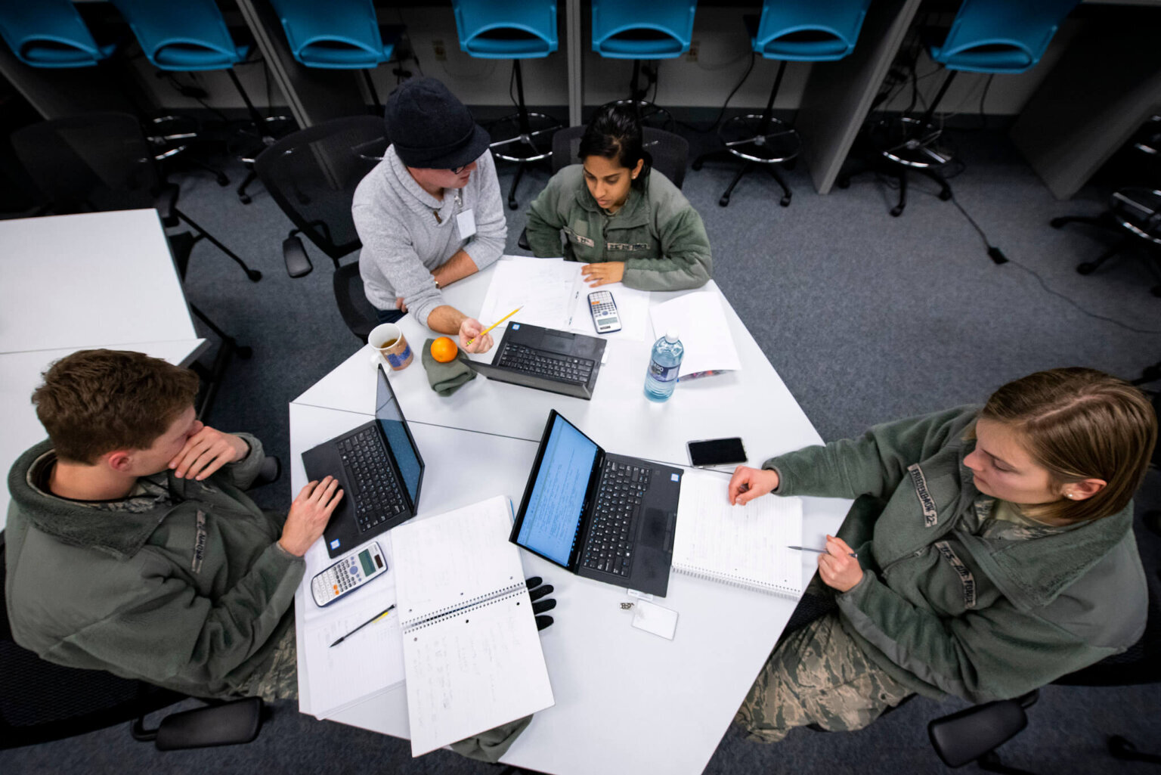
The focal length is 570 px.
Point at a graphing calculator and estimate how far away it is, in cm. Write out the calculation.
Location: (348, 575)
Edges: (314, 595), (382, 553)
Size in pixels = √((382 − 314)² + (595 − 553)²) = 80 px
Physical size ≈ 16.4 cm
Depth = focal length × physical size ÷ size in pixels = 570 × 16.4 ÷ 80 = 116.8 cm
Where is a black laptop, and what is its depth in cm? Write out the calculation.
Location: (369, 474)
Edges: (342, 553), (381, 365)
Size in pixels = √((381 − 342)² + (553 − 365)²) = 192 px
Physical size ≈ 42.5 cm
Depth = focal length × physical size ÷ size in pixels = 570 × 42.5 ÷ 192 = 126.2 cm
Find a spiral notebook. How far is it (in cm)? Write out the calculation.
Location: (465, 627)
Edges: (456, 510), (472, 733)
Size in pixels = √((472 − 456)² + (733 − 510)²) = 224 px
Physical size ≈ 43.0 cm
Depth = focal length × physical size ÷ size in pixels = 570 × 43.0 ÷ 224 = 109.4 cm
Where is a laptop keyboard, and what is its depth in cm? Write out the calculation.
Location: (615, 519)
Edges: (604, 569), (627, 463)
Size in pixels = √((627 − 604)² + (569 − 463)²) = 108 px
Physical size ≈ 22.9 cm
Depth = focal length × physical size ÷ size in pixels = 570 × 22.9 ÷ 108 = 120.9 cm
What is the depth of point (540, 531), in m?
1.11
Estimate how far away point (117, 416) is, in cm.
101.0
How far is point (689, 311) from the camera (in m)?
1.52
